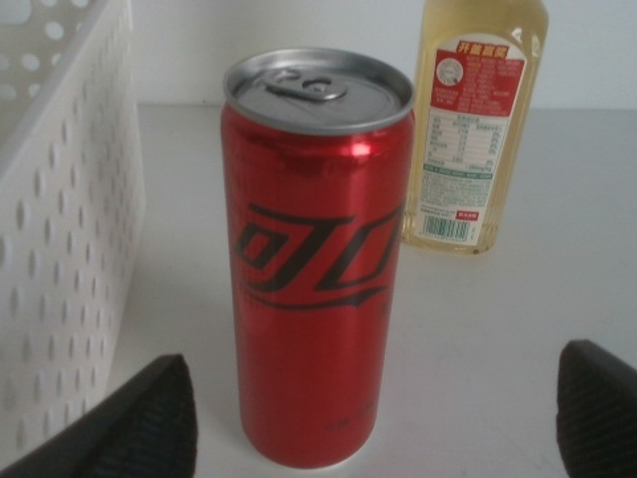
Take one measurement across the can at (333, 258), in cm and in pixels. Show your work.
Actual span ≈ 5.2 cm
Edge pixels: (230, 258), (397, 258)
Span in the image = 397 - 230 = 167 px
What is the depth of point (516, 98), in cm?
30.3
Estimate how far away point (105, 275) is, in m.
0.258
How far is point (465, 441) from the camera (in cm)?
25.2
